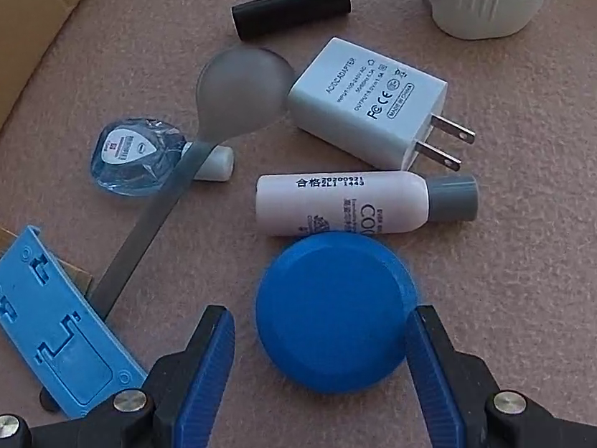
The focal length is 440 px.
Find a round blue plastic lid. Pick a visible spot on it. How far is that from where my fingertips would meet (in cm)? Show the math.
Where the fingertips would meet: pixel (322, 325), depth ≈ 12.9 cm
Round blue plastic lid: pixel (338, 298), depth ≈ 13.0 cm
Forward = object depth - fingertip depth = 13.0 - 12.9 = 0.1 cm
Right of the fingertips ≈ 0.5 cm
Down from the fingertips ≈ -0.8 cm
Straight-line distance = √(forward² + right² + down²) = √(0.1² + 0.5² + (-0.8)²) = 0.9 cm
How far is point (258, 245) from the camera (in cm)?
15.3
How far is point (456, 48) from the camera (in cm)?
18.0
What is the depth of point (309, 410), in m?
0.130
